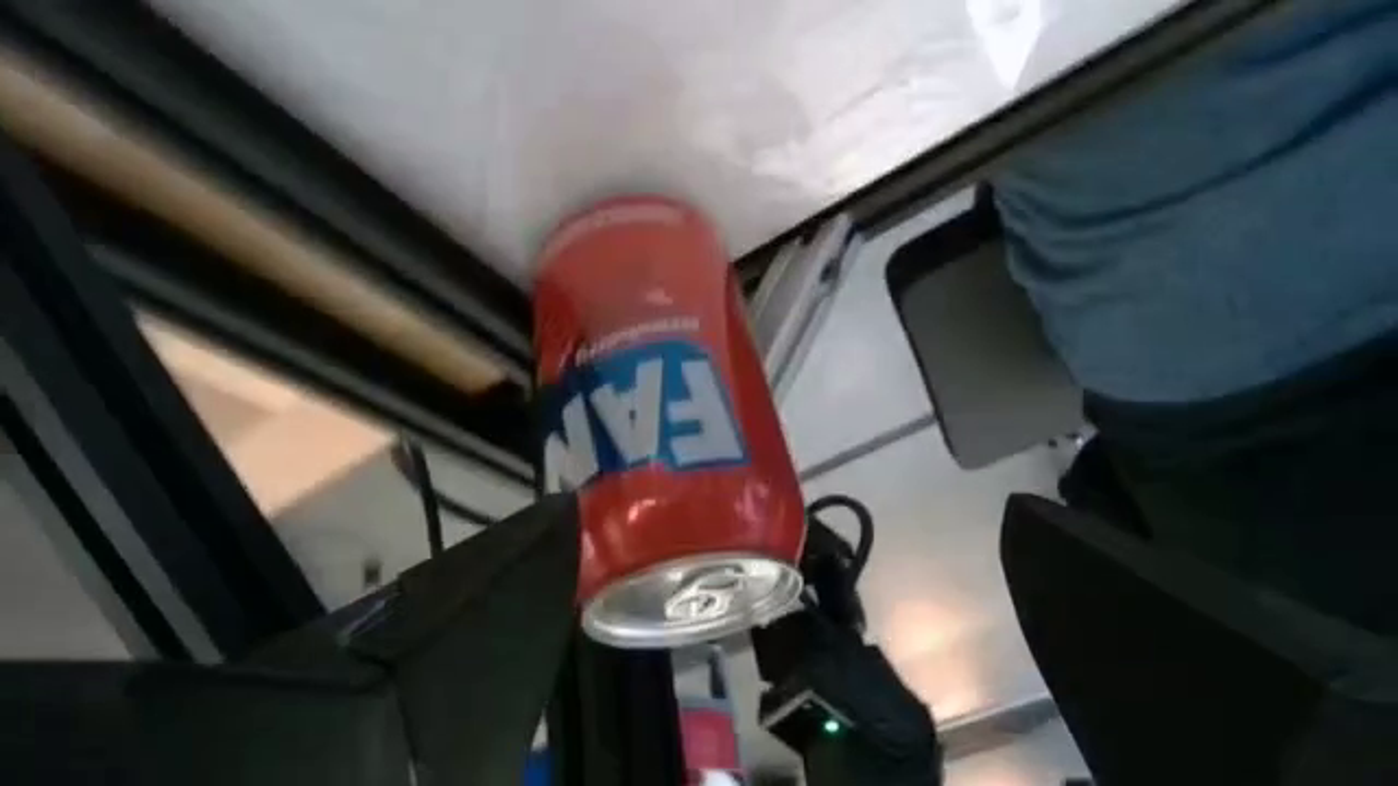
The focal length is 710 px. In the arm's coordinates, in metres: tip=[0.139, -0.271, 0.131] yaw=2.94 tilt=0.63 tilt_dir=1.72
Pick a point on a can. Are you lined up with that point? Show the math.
Can: pixel (658, 413)
Going straight down, the gripper lands at: (618, 76)
Error right in the picture ≈ -0.008 m, ignoring height (the point only appears right of the landing spot because of the viewpoint)
Error up in the picture ≈ -0.044 m
Picture right, in the arm's axes = (cos(yaw), sin(yaw)) = (cos(2.94), sin(2.94)) = (-0.980, 0.200)
Picture up, in the arm's axes = (-sin(yaw), cos(yaw)) = (-0.200, -0.980)
Move = error right · picture right + error up · picture up = -0.008 · (-0.980, 0.200) + (-0.044) · (-0.200, -0.980) = (0.017, 0.042) m
Target = tip + move = (0.139, -0.271) + (0.017, 0.042) = (0.156, -0.229) m
Distance to move = √(0.017² + 0.042²) = 0.045 m
Lined up (within 0.02 m)? 0.045 ≥ 0.02, so no
